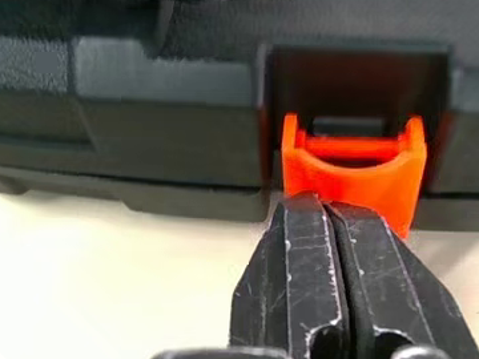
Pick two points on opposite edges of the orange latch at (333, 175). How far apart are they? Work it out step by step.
Physical size ≈ 2.6 cm
Edges: (284, 174), (422, 177)
Size in the image = √((422 − 284)² + (177 − 174)²) = 138 px
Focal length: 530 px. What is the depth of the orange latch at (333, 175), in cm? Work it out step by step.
Distance from the camera = focal length × physical size / size in the image = 530 × 2.6 / 138 = 10.0 cm
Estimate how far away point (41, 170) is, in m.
0.125
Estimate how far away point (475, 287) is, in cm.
13.6
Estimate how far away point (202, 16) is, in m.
0.103
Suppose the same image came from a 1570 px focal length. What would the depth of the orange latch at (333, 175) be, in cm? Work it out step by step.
Distance from the camera = focal length × physical size / size in the image = 1570 × 2.6 / 138 = 29.6 cm
